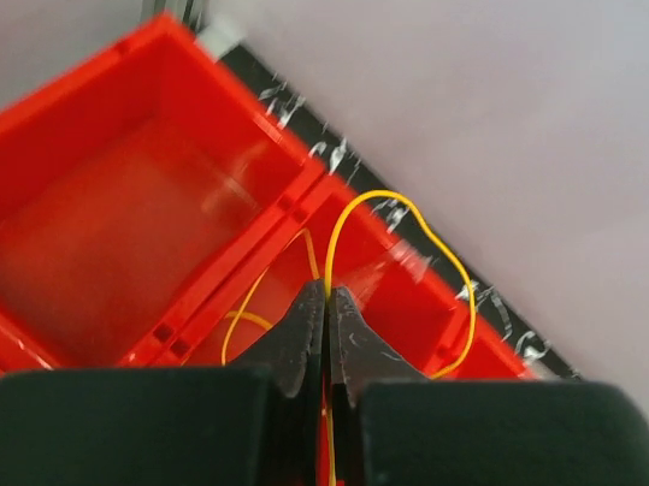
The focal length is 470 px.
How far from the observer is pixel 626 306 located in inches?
12.71

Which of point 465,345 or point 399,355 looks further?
point 465,345

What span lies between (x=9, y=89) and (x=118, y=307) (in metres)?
0.150

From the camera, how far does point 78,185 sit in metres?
0.280

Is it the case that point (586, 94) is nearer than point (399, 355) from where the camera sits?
No

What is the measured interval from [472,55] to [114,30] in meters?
0.250

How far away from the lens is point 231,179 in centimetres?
32.1

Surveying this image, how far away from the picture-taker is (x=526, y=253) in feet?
1.130

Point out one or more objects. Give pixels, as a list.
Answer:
- yellow cable (383,194)

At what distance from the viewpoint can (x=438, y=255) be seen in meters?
0.382

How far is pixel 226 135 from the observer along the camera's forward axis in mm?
284

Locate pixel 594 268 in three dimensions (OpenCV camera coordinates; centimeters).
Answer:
(18.5, 1.8, 31.6)

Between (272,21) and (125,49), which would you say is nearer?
(125,49)

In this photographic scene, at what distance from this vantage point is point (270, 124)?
10.16 inches

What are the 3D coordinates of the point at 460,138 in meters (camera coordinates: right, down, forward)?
(0.089, -0.068, 0.304)

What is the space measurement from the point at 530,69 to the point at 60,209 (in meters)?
0.273

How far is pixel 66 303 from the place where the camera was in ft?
0.862

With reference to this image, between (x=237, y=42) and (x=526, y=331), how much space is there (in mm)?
336
